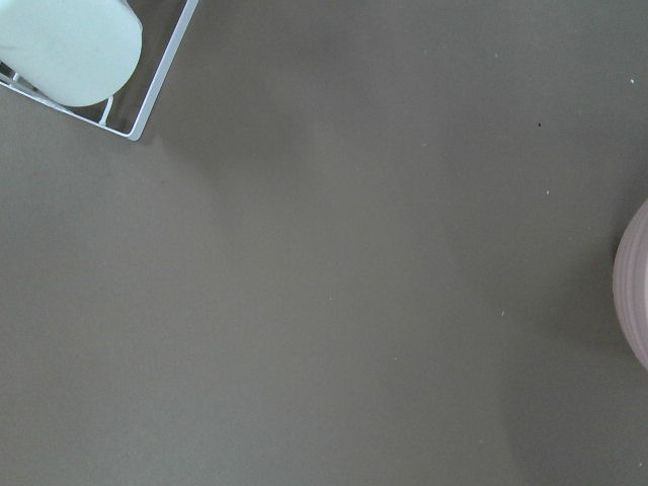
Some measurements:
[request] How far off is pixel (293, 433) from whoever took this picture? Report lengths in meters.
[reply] It's about 0.367 meters away.
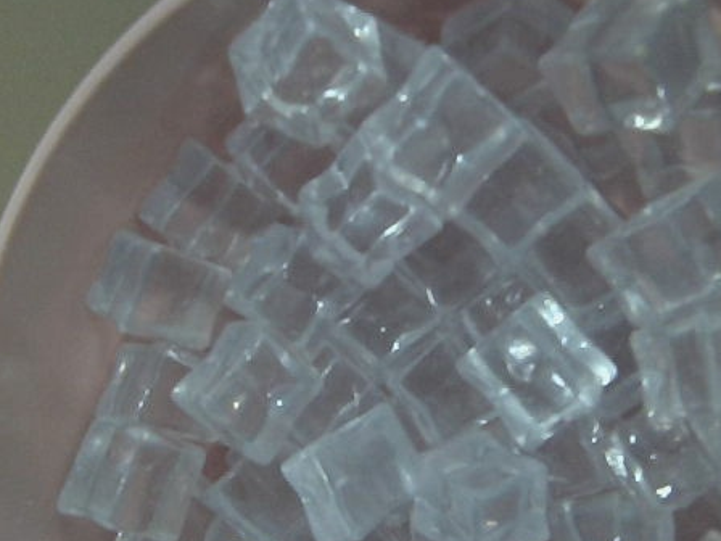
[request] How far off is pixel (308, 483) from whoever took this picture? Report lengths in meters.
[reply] It's about 0.169 meters away.
